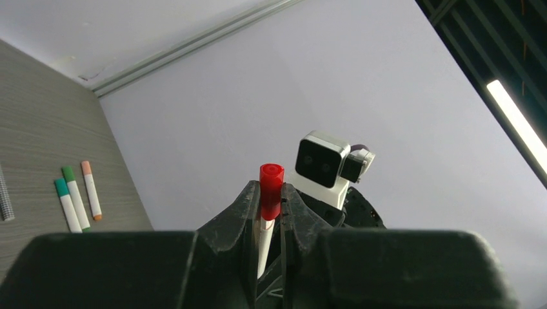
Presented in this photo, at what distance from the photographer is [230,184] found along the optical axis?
72.0 centimetres

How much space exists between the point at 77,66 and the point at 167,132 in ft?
0.831

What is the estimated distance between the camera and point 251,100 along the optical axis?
757 mm

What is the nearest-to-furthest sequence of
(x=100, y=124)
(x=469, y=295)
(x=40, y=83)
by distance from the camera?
1. (x=469, y=295)
2. (x=40, y=83)
3. (x=100, y=124)

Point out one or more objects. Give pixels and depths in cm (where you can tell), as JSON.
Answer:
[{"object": "white pen barrel", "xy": [264, 238]}, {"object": "red cap", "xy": [271, 187], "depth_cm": 13.7}]

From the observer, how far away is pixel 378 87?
29.81 inches

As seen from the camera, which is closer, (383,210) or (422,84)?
(383,210)

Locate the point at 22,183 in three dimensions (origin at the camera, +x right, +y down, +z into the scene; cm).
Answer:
(-34.8, 3.7, 38.2)

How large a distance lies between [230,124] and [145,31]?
301 millimetres

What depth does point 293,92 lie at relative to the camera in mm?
759

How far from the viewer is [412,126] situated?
2.420 ft

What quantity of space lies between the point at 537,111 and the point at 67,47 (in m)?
2.477

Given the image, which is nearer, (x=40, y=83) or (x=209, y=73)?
(x=40, y=83)

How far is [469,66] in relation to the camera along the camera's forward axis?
6.918 feet

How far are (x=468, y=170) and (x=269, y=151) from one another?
1.699ft

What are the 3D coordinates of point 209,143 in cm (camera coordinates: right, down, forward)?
(-16.9, -3.5, 73.9)

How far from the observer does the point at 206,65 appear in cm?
77.5

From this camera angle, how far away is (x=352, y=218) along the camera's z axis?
0.299 metres
